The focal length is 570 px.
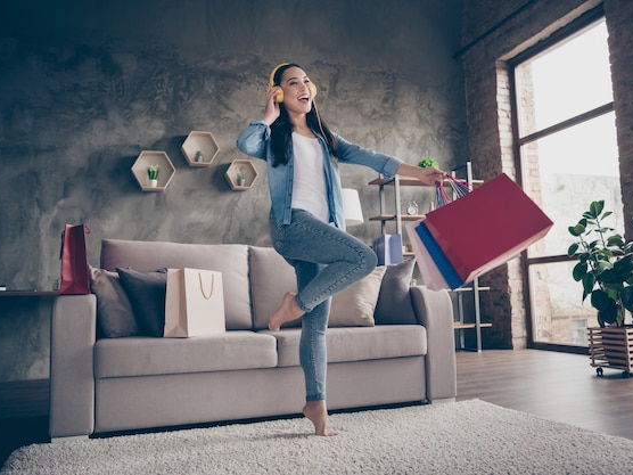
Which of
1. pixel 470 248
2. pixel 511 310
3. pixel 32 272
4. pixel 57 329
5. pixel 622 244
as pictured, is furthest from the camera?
pixel 511 310

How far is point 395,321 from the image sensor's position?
2.92 meters

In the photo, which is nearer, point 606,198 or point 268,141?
point 268,141

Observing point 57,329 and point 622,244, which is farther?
point 622,244

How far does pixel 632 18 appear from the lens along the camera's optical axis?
4.12 m

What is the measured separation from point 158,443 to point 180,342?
1.40 ft

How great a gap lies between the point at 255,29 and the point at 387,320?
3576mm

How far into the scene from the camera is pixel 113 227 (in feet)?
15.8

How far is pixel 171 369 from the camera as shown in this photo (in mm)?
2351

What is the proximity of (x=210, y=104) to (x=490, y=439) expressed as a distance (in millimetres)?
4040

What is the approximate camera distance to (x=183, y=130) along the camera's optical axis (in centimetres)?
509

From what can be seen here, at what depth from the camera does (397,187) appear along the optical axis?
16.9 feet

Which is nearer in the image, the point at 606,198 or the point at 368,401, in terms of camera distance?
the point at 368,401

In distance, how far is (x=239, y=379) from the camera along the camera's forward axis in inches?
97.3

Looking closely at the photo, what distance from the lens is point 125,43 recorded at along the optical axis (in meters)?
5.03

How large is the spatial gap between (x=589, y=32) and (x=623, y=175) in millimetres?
1429

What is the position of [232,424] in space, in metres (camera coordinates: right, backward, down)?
(-0.36, -2.45, 0.80)

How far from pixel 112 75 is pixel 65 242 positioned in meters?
3.00

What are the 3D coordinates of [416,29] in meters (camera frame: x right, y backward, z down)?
(1.05, -5.96, -2.19)

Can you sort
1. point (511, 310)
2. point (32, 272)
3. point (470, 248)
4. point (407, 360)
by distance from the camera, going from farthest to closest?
point (511, 310) → point (32, 272) → point (407, 360) → point (470, 248)

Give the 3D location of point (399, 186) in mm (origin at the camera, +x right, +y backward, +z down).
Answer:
(782, -5369, -485)

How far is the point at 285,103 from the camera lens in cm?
209

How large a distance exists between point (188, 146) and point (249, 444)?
11.4ft
